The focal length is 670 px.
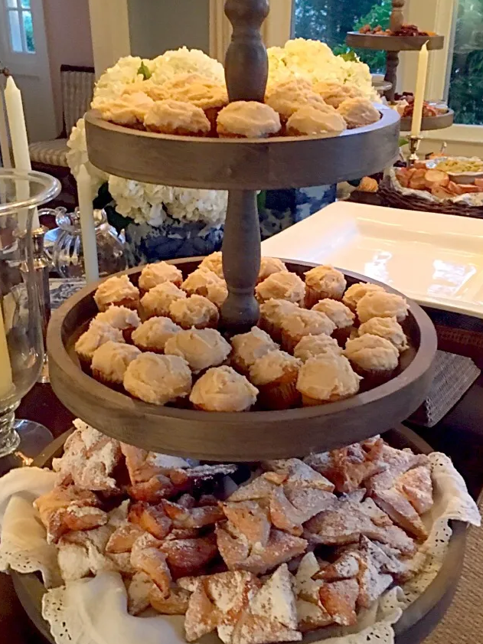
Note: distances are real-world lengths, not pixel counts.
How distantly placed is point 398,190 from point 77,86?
357 centimetres

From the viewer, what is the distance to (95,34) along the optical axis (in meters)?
4.19

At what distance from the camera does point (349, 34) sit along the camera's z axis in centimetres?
226

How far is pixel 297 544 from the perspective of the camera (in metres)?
0.65

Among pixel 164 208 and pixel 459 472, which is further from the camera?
pixel 164 208

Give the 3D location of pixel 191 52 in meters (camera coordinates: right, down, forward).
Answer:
(-0.09, -0.47, 1.15)

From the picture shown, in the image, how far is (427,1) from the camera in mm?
3374

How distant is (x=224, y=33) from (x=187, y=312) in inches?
136

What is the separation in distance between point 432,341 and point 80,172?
2.21 ft

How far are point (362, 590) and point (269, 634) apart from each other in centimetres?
9

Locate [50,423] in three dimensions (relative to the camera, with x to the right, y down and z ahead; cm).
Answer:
(-29, 16, 103)

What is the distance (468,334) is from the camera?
1014mm

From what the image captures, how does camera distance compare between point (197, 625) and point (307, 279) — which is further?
point (307, 279)

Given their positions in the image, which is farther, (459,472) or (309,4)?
(309,4)

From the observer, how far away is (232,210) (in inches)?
25.1

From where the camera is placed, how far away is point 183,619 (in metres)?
0.62

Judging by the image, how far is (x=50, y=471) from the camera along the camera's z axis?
805 millimetres

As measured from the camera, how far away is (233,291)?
0.69 meters

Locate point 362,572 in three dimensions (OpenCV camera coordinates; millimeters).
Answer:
(112, 232, 624)

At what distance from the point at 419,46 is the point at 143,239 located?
1.35 metres

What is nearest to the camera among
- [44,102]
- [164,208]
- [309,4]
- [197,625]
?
[197,625]

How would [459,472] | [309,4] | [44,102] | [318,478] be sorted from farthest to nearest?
[44,102], [309,4], [459,472], [318,478]

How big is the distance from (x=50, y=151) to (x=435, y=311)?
12.6 ft
